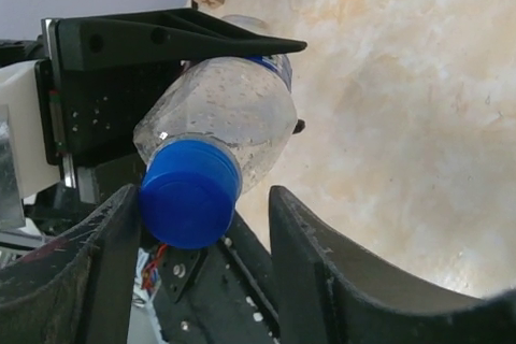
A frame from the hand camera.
If each object's y is its pixel distance from the top edge of the image, which is nearer zero, the bottle located at (213, 131) or the blue cap located at (190, 184)?
=> The bottle
If a level laser beam moves downward across the image from its top, which of the blue cap located at (190, 184) or the bottle located at (213, 131) does it cross first?
=> The bottle
